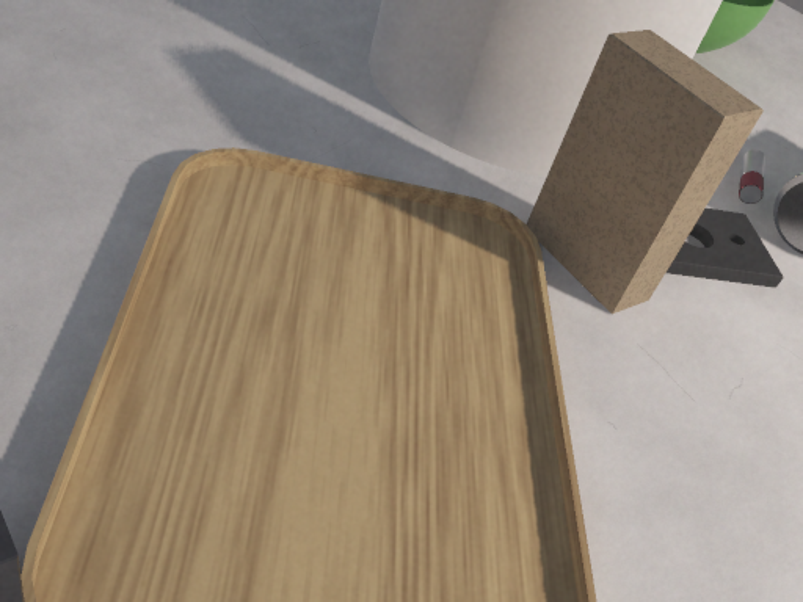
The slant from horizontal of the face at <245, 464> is 0 degrees.
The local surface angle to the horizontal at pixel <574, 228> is 90 degrees.
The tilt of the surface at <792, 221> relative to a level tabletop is 90 degrees.
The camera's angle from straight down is 49 degrees.
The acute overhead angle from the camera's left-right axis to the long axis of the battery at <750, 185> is 69 degrees.
